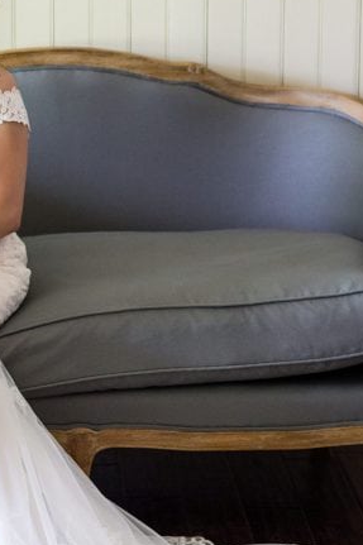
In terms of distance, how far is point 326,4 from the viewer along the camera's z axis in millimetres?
3779

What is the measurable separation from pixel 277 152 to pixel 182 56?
38 centimetres

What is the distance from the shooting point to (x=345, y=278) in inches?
123

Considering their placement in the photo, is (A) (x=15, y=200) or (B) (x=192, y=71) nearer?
(A) (x=15, y=200)

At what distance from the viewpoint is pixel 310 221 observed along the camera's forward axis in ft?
11.9

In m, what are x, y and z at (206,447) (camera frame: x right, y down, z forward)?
(0.05, 0.37, 3.11)

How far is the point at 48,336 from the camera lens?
9.74 feet

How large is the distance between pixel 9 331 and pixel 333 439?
2.48 feet

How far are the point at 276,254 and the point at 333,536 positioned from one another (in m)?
0.63

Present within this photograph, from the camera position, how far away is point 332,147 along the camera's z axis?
3589 mm

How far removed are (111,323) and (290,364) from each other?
392 mm

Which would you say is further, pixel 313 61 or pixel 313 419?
pixel 313 61

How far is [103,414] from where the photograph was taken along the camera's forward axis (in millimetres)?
3045

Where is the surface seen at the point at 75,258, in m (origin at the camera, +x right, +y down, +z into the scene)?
(-0.24, -0.03, 3.31)

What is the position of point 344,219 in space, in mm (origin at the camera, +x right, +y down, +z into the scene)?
(403, -132, 3591)

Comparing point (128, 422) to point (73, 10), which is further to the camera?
point (73, 10)

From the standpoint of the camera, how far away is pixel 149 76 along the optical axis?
11.9 feet

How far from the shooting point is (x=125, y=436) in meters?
3.07

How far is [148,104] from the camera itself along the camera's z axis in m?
3.62

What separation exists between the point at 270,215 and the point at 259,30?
1.67ft

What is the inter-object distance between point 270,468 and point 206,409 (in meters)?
0.58
